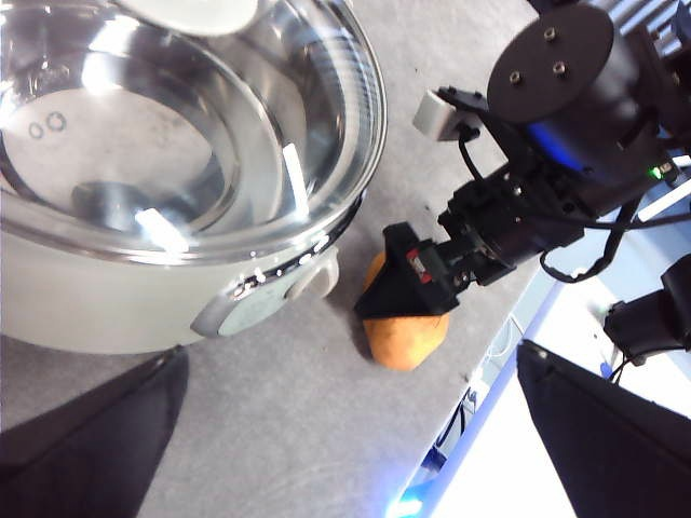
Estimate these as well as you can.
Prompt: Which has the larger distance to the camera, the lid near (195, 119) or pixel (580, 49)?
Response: the lid near (195, 119)

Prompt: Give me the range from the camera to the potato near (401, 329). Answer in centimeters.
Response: about 34.6 centimeters

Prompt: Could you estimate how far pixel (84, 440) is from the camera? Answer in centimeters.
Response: about 8.7 centimeters

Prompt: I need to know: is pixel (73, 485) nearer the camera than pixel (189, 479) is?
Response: yes

